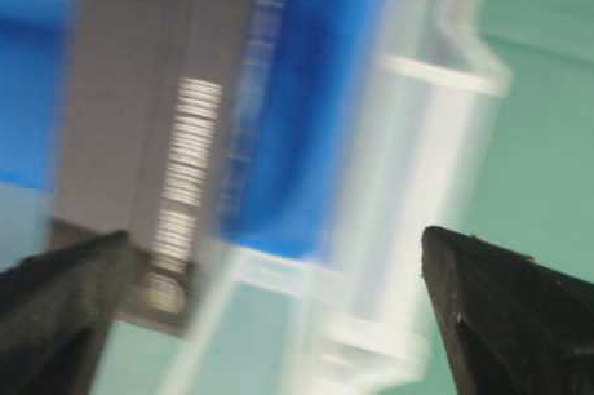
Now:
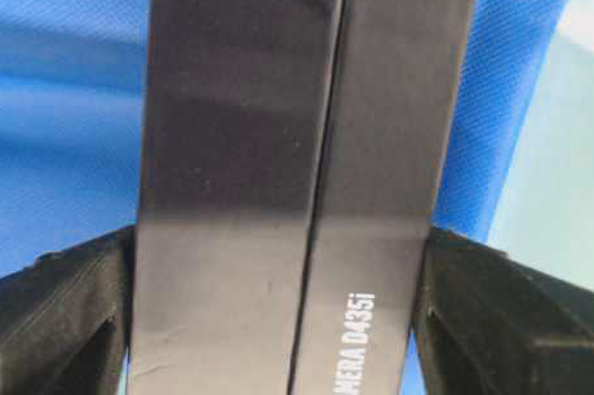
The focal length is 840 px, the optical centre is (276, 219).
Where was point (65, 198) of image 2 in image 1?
[49, 66]
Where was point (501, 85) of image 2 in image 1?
out of view
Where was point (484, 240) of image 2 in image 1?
[344, 112]
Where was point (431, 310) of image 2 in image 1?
on the gripper
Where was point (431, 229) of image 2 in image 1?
on the gripper
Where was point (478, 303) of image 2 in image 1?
on the gripper
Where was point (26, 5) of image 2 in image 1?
out of view
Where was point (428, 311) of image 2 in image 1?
on the gripper
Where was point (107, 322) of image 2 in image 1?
on the gripper
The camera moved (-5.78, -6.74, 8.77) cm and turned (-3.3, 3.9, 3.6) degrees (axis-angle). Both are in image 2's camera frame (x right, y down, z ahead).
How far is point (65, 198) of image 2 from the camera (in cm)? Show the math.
Same point in image 1: (49, 66)
Lens distortion: small
Corrected for the turn = (49, 66) rotated by (3.3, -3.9, -3.6) degrees = (-28, 29)
Shift in y = 29 - 198 = -169 px
Pixels from centre = 29 - 219 = -190 px
Depth = (focal length × move down - pixels from centre × move ahead) / shift = (840 × (-6.74) - (-190) × 8.77) / (-169) = (-5661.6 - (-1666.3)) / (-169) = -3995.3 / (-169) = 23.6 cm
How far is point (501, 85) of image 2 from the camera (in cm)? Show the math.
Same point in image 1: out of view, so can't triangulate
Depth ≈ 22.0 cm
